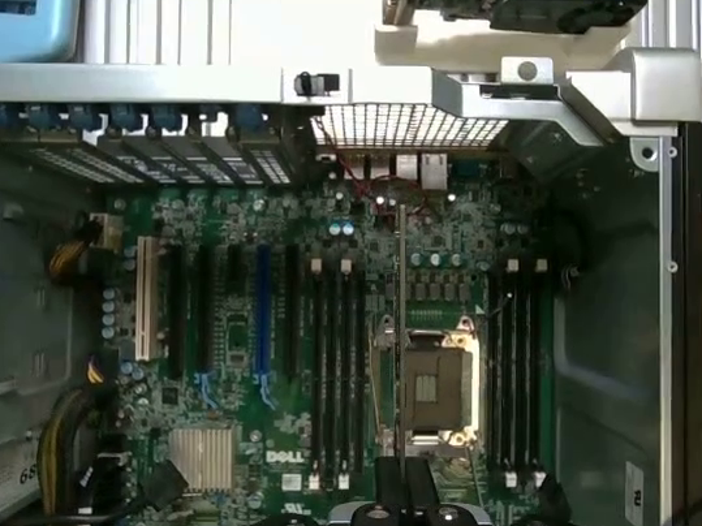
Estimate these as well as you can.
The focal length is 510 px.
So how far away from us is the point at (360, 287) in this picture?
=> 36.9 centimetres
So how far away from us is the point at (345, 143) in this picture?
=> 33.8 centimetres
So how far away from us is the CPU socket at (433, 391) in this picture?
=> 36.5 centimetres
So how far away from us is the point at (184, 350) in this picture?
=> 36.9 centimetres
